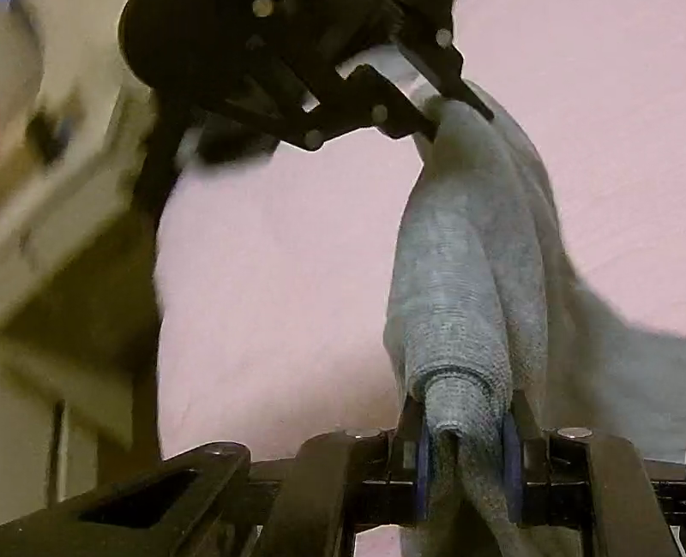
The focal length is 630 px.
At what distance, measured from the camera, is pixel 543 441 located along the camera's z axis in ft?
0.324

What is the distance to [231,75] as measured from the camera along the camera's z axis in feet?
0.525

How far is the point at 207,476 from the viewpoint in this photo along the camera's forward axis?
0.270 ft

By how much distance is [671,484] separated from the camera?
0.262 ft

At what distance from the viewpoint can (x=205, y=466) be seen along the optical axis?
85mm

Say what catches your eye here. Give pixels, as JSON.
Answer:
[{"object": "pants", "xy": [466, 259]}]

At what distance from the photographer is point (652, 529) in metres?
0.064

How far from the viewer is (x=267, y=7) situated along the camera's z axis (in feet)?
0.507
